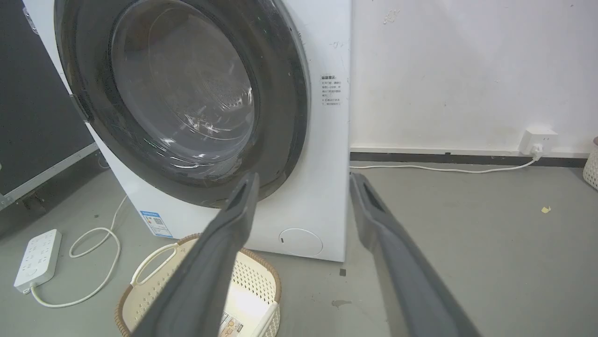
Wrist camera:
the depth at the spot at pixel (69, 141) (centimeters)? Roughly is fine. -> 99 cm
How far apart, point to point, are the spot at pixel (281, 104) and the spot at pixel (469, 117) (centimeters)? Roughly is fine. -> 83 cm
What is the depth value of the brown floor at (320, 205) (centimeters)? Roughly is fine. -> I don't see any brown floor in this image.
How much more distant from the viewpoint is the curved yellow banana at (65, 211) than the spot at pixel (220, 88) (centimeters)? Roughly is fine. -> I can't find the curved yellow banana in this picture.
